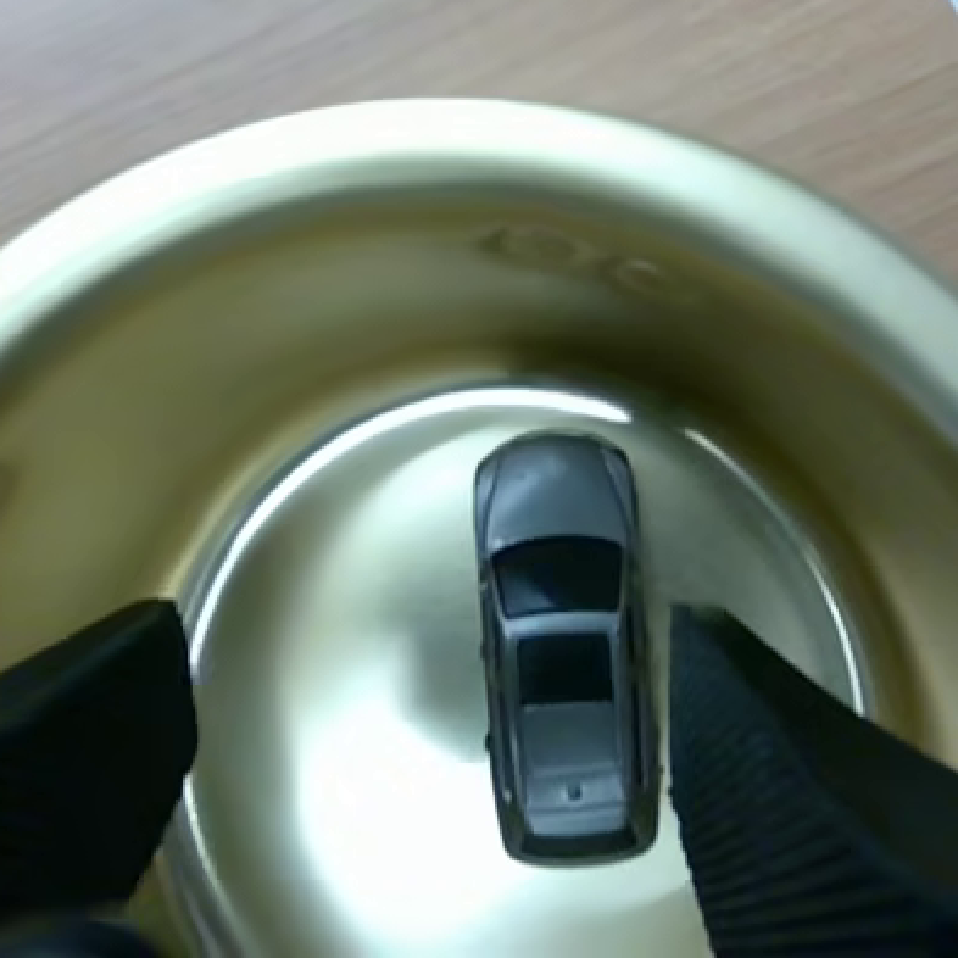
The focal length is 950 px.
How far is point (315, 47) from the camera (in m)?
0.168
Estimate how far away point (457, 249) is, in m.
0.117
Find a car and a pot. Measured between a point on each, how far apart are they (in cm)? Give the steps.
Car: at (564, 630), depth ~ 13.0 cm
Pot: at (223, 391), depth ~ 13.9 cm
Difference across the image ~ 6.0 cm
Depth difference = 13.9 - 13.0 = 0.9 cm
Straight-line distance = sqrt(difference across the image**2 + depth difference**2) = sqrt(6.0**2 + 0.9**2) = 6.1 cm
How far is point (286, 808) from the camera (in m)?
0.158
